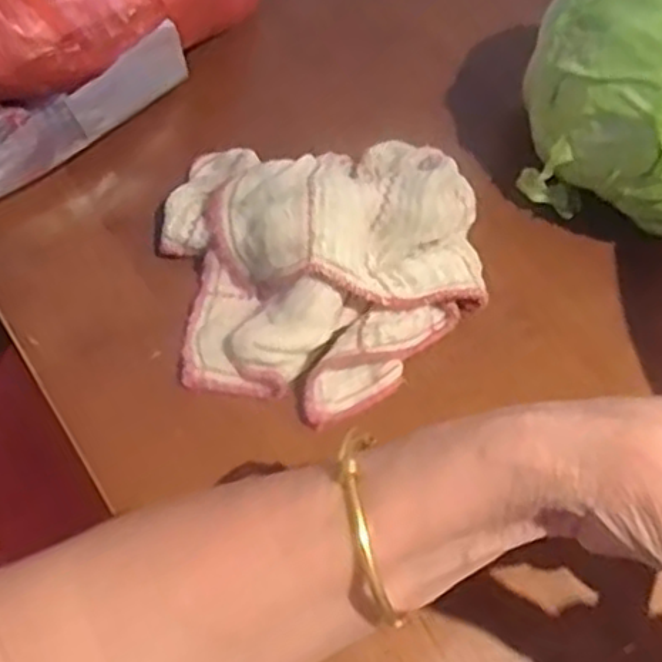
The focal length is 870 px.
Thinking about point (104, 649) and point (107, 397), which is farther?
point (107, 397)

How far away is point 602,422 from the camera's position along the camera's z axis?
0.257m

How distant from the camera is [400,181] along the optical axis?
1.359 feet

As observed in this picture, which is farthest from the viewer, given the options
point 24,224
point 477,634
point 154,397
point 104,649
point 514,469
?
point 24,224

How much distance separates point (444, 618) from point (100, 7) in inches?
11.97

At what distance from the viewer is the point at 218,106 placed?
0.503 m

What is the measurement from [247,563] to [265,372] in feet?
0.395

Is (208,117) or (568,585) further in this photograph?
(208,117)

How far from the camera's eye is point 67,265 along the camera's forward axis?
421mm

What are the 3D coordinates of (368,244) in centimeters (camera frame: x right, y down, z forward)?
(1.7, -4.2, 41.6)

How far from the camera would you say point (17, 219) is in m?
0.449

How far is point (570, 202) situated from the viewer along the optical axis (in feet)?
1.474

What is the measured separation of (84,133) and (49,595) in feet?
0.751

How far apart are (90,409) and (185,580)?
0.419ft

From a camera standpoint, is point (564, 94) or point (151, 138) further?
point (151, 138)

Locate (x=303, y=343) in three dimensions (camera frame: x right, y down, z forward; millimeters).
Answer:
(-13, 5, 396)

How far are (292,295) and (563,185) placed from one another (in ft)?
0.524

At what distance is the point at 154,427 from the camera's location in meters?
0.399

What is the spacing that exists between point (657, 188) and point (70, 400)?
28.5cm

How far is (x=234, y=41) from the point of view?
502mm

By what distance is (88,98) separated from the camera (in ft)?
1.345

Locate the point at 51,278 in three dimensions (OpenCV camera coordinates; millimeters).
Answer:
(-135, -26, 415)

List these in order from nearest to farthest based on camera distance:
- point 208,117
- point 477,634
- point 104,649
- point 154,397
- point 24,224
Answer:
point 104,649 → point 477,634 → point 154,397 → point 24,224 → point 208,117
